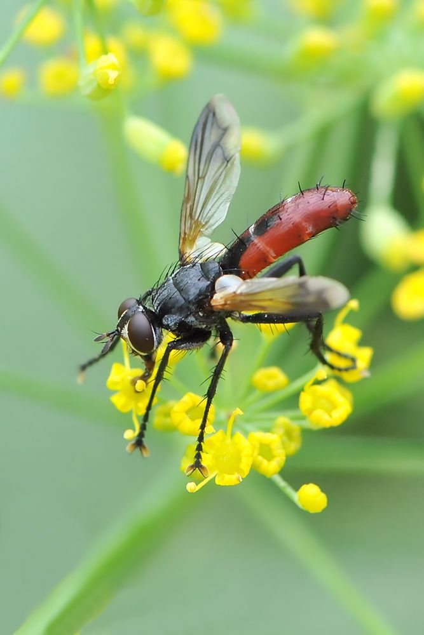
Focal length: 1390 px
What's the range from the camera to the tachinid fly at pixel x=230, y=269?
Around 0.048 m
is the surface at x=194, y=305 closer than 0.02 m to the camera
No
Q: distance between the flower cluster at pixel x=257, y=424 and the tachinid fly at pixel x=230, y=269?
Around 0.006 m
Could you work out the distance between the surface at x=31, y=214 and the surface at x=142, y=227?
Around 0.008 m
